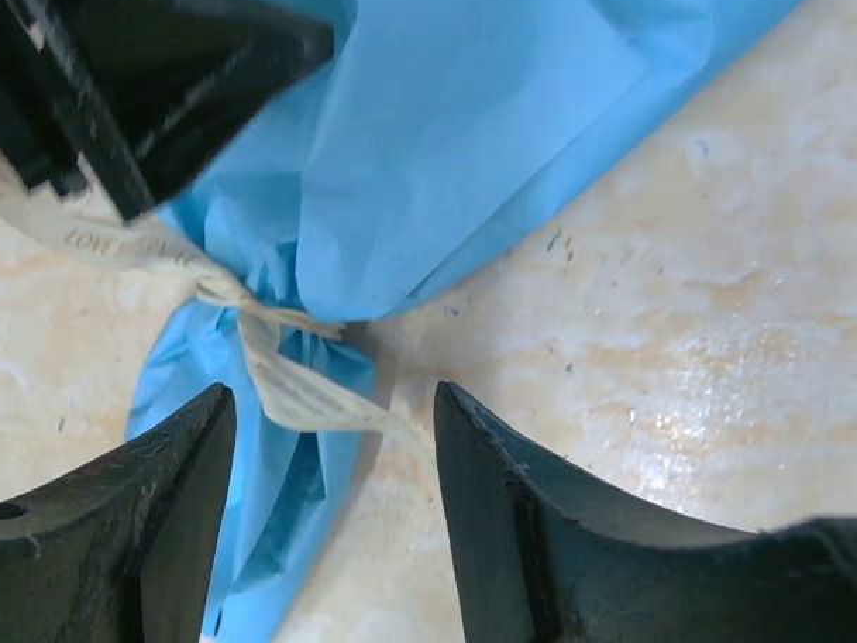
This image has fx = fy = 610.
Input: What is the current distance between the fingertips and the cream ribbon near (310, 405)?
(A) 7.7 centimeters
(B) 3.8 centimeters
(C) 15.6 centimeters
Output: A
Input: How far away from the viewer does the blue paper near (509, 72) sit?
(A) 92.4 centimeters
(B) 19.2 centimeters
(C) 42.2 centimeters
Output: B
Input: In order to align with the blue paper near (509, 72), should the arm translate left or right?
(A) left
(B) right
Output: B
